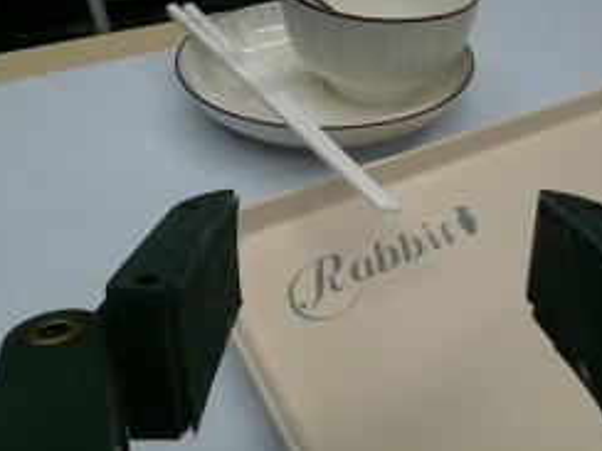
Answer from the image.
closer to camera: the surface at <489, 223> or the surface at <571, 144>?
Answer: surface at <489, 223>
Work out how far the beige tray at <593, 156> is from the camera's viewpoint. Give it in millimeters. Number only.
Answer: 290
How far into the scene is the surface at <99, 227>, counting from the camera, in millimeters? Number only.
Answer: 264
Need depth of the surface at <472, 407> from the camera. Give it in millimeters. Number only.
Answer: 183
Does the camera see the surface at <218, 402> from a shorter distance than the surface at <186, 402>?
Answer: no
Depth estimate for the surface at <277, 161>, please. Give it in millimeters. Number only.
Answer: 300
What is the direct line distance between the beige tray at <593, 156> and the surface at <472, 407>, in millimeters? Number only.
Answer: 183
